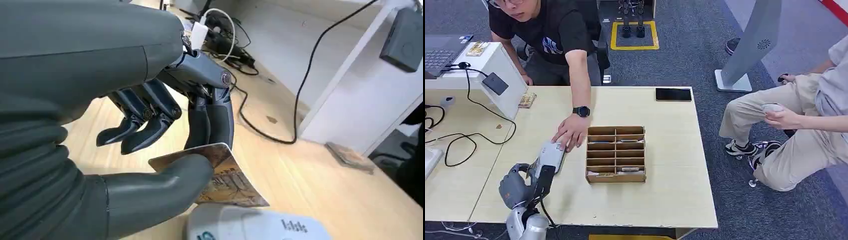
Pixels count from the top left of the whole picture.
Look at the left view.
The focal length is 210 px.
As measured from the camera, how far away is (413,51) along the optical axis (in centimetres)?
27.4

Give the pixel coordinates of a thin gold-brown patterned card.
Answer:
(224, 180)

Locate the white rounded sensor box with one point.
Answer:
(260, 225)

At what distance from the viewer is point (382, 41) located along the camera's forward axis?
1.037 feet
